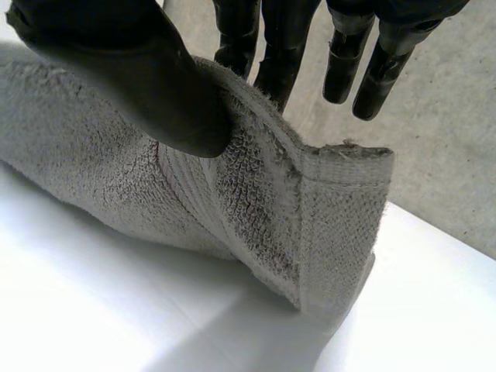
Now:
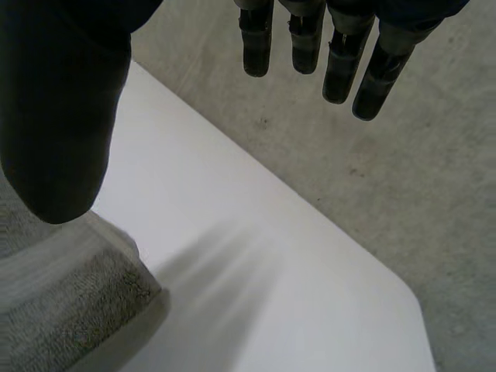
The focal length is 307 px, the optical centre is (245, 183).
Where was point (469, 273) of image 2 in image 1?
out of view
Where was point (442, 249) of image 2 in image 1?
out of view
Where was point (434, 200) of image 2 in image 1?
out of view
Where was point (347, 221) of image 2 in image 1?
out of view
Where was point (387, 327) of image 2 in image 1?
out of view
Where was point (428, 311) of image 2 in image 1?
out of view
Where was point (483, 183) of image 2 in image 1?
out of view
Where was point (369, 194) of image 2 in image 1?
out of view
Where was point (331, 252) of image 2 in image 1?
out of view
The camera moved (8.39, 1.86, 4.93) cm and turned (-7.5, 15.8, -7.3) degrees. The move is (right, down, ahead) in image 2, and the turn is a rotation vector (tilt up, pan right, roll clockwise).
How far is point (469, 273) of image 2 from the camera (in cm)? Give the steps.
In image 1: out of view, so can't triangulate
Estimated depth ≈ 54.7 cm
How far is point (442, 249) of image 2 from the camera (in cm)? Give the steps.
In image 1: out of view, so can't triangulate
Estimated depth ≈ 55.6 cm
